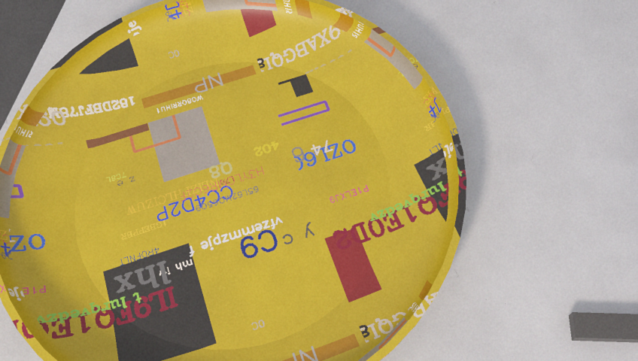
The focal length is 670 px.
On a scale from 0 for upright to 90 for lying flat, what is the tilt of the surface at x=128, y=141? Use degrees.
about 90°
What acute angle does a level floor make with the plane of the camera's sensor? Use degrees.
about 26°
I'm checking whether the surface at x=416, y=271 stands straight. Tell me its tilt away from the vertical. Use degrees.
about 61°
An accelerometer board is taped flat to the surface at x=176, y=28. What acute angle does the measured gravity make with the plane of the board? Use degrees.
about 56°
